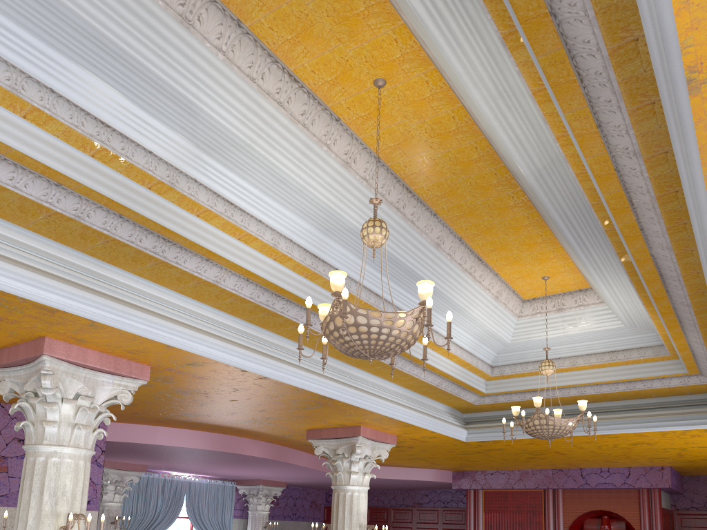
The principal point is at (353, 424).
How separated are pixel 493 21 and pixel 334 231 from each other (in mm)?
2818

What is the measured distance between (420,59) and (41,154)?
2.56m

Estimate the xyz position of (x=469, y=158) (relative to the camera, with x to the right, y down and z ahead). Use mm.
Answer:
(1009, -2304, 5127)

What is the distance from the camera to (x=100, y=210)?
414 cm

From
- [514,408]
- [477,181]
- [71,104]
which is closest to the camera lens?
[71,104]

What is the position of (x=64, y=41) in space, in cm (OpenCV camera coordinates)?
(-165, -219, 338)

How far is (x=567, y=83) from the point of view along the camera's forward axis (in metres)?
2.85

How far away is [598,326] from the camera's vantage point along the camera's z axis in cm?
787

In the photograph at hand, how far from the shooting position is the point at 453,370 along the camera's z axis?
8378 millimetres

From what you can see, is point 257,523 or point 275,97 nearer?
point 275,97

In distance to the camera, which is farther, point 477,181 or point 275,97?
point 477,181

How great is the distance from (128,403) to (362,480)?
4300mm

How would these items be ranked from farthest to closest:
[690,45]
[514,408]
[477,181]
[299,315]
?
1. [514,408]
2. [299,315]
3. [477,181]
4. [690,45]

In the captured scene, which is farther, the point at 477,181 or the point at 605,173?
the point at 477,181

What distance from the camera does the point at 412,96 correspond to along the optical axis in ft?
14.5

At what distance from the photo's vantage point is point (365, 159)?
5068 millimetres

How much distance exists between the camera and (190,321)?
5.32 meters

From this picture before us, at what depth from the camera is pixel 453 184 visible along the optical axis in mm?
5526

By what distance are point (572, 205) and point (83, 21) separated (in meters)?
3.71

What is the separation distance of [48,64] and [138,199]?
0.93 m

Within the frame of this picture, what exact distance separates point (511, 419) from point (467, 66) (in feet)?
23.5

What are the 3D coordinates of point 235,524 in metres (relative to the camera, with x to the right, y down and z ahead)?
(-3.35, 2.87, 16.82)

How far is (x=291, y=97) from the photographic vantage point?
170 inches
